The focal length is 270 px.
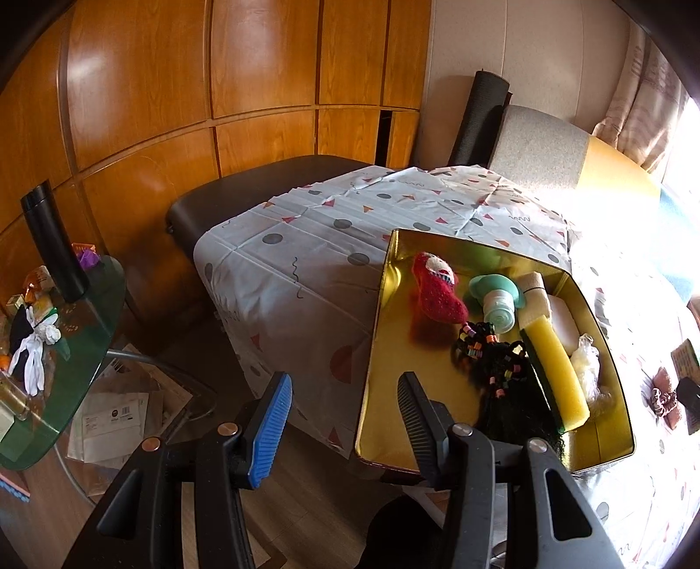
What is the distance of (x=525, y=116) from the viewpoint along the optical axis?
27.36 inches

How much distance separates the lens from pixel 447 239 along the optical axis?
32.1 centimetres

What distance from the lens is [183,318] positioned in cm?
82.1

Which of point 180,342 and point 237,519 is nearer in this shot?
point 237,519

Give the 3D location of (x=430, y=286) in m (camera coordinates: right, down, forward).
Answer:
(0.086, -0.019, 0.258)

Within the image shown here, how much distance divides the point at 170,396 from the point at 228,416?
257 mm

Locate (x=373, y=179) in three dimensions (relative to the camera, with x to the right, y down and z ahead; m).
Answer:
(0.073, -0.310, 0.604)

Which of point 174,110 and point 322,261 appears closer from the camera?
point 322,261

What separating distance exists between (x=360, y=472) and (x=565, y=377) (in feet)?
0.577

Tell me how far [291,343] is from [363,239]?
0.674ft

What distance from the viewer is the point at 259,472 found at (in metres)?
0.067

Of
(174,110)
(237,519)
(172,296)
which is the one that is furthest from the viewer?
(172,296)

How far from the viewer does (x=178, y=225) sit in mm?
488

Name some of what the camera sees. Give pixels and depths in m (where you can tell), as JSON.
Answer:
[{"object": "crumpled clear plastic bag", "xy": [588, 367]}, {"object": "white soft block", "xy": [564, 321], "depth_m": 0.260}, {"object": "beige roll", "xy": [536, 290], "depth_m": 0.266}]

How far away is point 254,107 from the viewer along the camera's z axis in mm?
596

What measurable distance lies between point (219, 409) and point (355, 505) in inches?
18.82

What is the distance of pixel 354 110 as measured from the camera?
0.866m

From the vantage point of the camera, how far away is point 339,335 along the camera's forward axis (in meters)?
0.264
